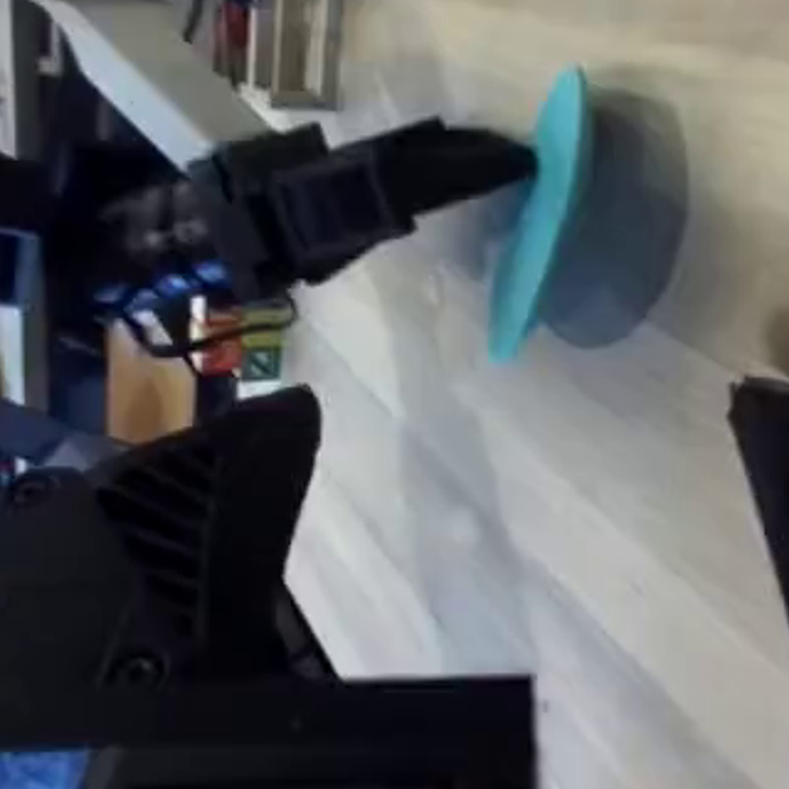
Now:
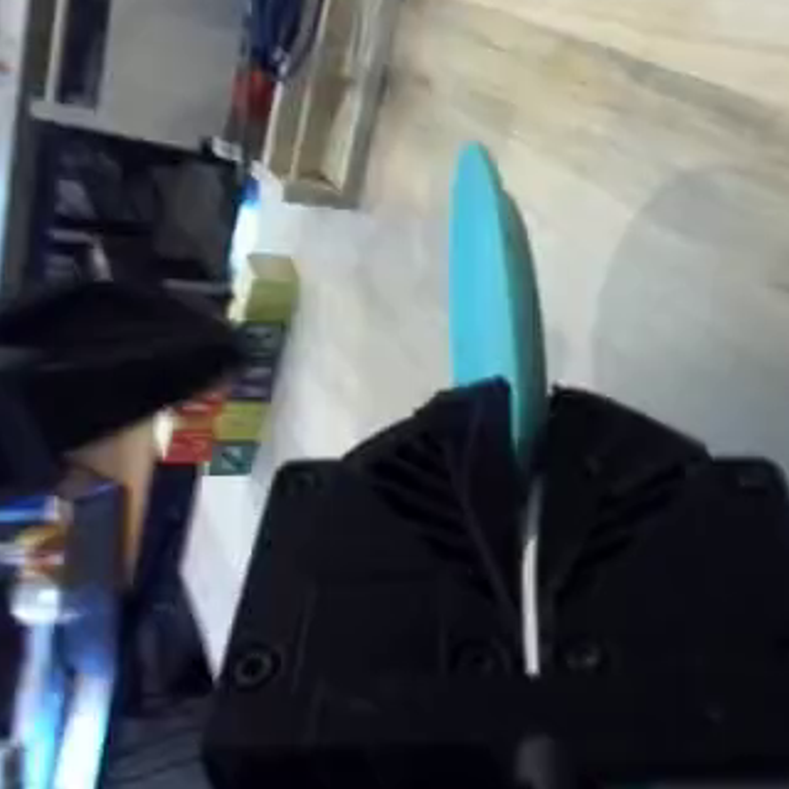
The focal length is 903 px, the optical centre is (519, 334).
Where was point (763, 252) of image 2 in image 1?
[649, 5]
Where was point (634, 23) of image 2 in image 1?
out of view
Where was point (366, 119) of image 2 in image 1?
[332, 18]
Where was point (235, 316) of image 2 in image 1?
hidden
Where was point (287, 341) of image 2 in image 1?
hidden
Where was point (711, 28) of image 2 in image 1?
out of view
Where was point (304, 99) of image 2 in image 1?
[276, 17]
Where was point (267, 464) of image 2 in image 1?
[294, 364]
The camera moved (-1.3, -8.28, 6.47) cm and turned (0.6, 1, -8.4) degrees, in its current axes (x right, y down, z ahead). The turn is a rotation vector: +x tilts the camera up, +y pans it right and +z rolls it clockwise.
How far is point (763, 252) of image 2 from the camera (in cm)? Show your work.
Same point in image 1: (649, 5)
Lens distortion: small
Without the rotation = (649, 5) rotated by (-0.6, -1, 8.4) degrees = (678, 38)
Shift in y = 38 - 252 = -214 px
Pixels from centre = 38 - 334 = -296 px
Depth = (focal length * move down - pixels from centre * move ahead) / shift = (903 * (-8.28) - (-296) * 6.47) / (-214) = (-7476.84 - (-1915.12)) / (-214) = -5561.72 / (-214) = 26.0 cm
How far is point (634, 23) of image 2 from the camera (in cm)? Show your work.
Same point in image 1: out of view, so can't triangulate
Depth by eye ≈ 31.2 cm
